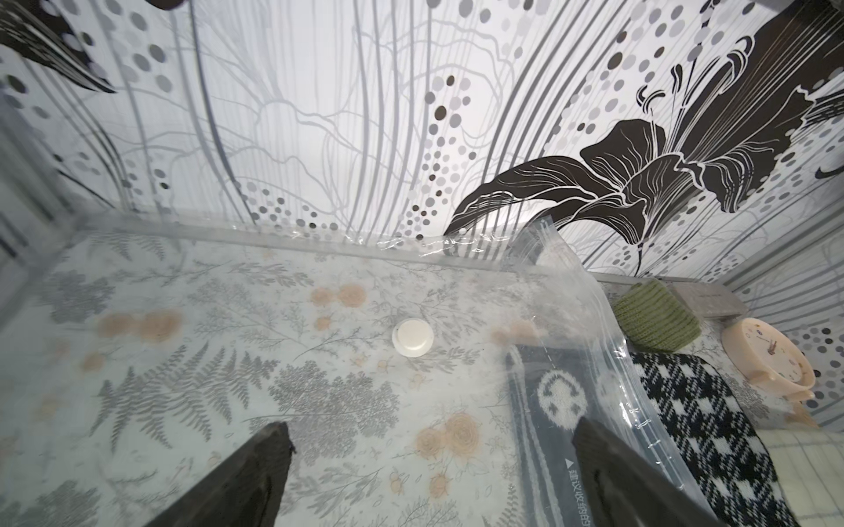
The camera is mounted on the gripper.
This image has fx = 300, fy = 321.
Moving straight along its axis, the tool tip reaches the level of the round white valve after 9.6 inches.
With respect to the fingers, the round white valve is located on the left.
